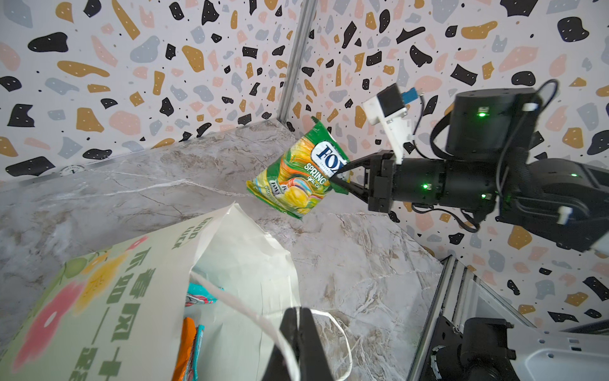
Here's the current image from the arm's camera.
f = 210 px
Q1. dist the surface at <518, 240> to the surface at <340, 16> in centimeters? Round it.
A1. 73

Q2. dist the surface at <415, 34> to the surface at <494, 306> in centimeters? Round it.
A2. 70

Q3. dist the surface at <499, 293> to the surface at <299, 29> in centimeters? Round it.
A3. 94

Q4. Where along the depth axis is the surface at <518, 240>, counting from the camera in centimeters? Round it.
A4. 54

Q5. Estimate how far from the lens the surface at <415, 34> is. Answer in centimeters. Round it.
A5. 51

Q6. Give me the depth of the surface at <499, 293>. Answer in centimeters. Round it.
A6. 62

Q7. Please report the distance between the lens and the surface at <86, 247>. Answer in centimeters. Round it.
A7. 35

